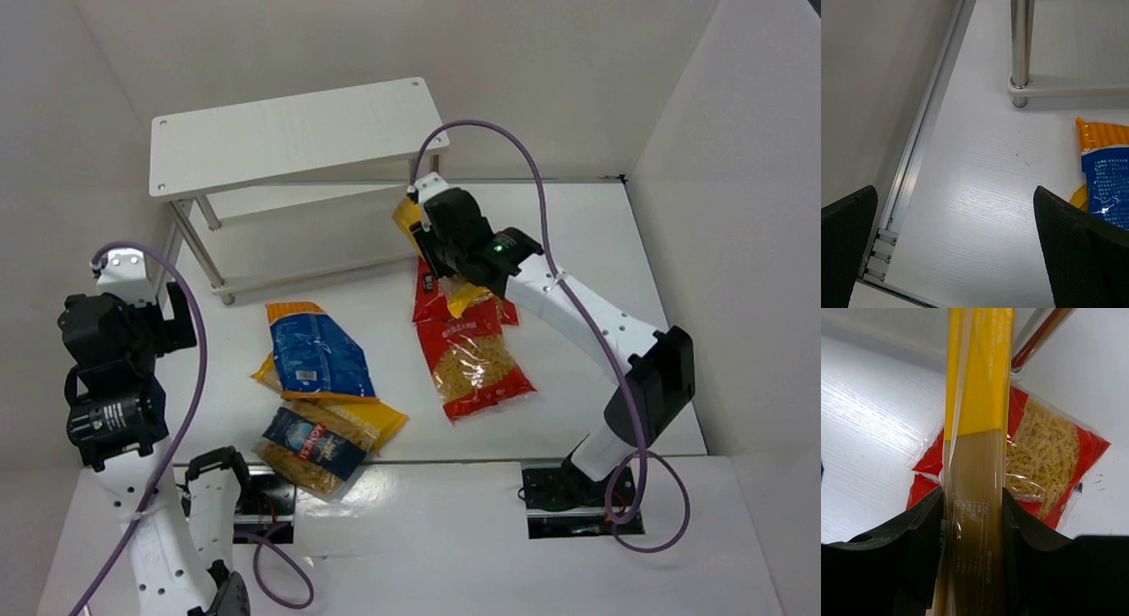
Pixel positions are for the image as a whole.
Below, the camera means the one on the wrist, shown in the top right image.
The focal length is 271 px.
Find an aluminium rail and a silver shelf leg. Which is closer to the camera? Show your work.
Aluminium rail: pixel (923, 129), depth ≈ 49.8 cm
Silver shelf leg: pixel (1020, 40), depth ≈ 31.8 cm
Comparison: 31.8 < 49.8
Closer: silver shelf leg
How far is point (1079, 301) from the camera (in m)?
0.085
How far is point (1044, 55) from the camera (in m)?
0.414
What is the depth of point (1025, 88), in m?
0.404
